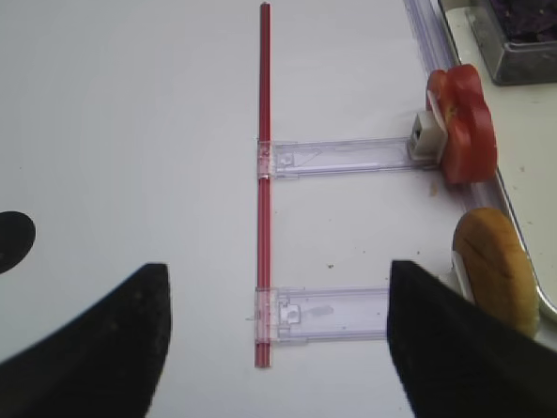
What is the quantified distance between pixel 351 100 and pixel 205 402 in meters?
0.289

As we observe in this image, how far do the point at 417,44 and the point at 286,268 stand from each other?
0.280 metres

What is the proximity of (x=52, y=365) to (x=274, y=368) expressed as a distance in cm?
26.2

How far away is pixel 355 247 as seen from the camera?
0.359 meters

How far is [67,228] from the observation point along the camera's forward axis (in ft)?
1.274

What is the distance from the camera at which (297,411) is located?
0.304 m

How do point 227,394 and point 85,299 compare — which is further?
point 85,299

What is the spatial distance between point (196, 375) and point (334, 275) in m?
0.120

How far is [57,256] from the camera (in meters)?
0.376

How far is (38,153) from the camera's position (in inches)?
17.08

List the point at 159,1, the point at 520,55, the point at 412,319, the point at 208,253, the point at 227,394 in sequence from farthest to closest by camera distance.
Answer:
the point at 159,1
the point at 520,55
the point at 208,253
the point at 227,394
the point at 412,319

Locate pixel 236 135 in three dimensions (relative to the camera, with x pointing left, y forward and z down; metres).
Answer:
(0.040, 0.426, -0.069)

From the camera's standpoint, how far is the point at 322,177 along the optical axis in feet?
1.296

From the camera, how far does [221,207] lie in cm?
38.7

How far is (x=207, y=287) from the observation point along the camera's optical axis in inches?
13.83

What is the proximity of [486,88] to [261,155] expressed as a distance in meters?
0.220

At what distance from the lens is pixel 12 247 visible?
383 millimetres

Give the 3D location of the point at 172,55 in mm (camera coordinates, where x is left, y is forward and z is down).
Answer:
(115, 491, -166)

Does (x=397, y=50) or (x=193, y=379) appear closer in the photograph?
(x=193, y=379)

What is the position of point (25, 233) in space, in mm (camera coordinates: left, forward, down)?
(212, 389, 20)

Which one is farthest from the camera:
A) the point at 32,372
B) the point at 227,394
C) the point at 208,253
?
the point at 208,253

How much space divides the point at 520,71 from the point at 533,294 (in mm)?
257

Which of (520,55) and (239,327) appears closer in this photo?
(239,327)
